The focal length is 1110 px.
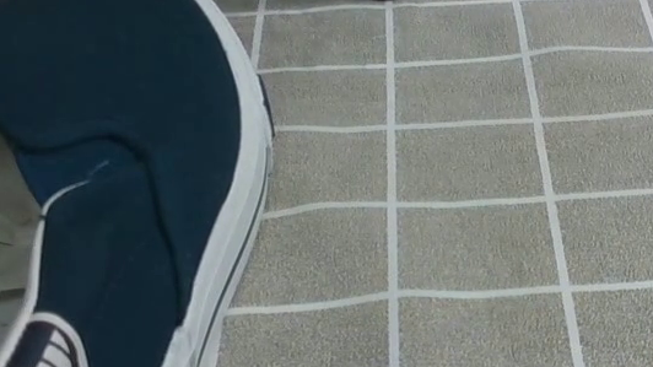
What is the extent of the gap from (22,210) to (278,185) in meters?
0.081

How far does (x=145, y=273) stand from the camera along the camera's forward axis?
0.875ft

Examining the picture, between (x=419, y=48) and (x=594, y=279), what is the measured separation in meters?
0.131

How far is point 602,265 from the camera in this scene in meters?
0.309

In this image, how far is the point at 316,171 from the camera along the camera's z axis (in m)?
0.357

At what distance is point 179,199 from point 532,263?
100 millimetres

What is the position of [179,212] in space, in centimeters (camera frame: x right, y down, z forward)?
(-3.6, 0.8, 28.6)

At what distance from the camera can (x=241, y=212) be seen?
1.031 feet

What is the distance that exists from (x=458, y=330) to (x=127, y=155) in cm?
9.6

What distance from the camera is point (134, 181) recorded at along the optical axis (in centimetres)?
28.1

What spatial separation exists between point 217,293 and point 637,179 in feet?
0.433

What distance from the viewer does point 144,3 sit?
1.083ft

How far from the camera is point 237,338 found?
304 mm

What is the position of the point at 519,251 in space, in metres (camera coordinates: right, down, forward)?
(0.056, 0.019, 0.318)

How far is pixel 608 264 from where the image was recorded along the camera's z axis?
309mm

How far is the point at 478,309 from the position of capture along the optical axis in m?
0.302

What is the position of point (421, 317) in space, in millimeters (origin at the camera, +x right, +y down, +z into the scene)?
(26, 36, 302)
